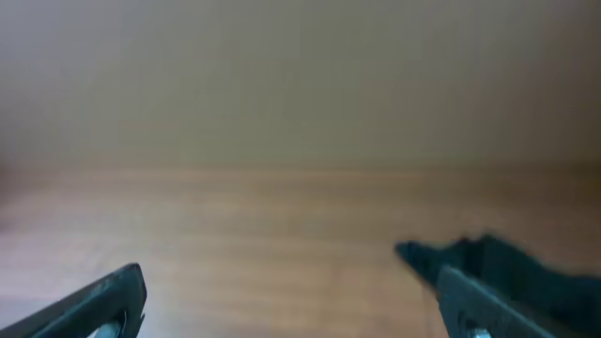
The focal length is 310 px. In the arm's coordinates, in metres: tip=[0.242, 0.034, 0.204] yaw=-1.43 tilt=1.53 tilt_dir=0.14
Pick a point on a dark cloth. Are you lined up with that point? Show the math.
Dark cloth: at (526, 272)
Going straight down, the gripper lands: below the picture
Offset right in the picture ~ 0.210 m
Offset up in the picture ~ 0.150 m
Picture right, in the arm's axes = (cos(yaw), sin(yaw)) = (cos(-1.43), sin(-1.43)) = (0.140, -0.990)
Picture up, in the arm's axes = (-sin(yaw), cos(yaw)) = (0.990, 0.140)
Move = offset right * picture right + offset up * picture up = 0.210 * (0.140, -0.990) + 0.150 * (0.990, 0.140) = (0.178, -0.187) m
Target = tip + move = (0.242, 0.034) + (0.178, -0.187) = (0.420, -0.153) m
Length of the move = sqrt(0.178**2 + (-0.187)**2) = 0.258 m
Lined up (within 0.02 m)? 0.258 >= 0.02, so no
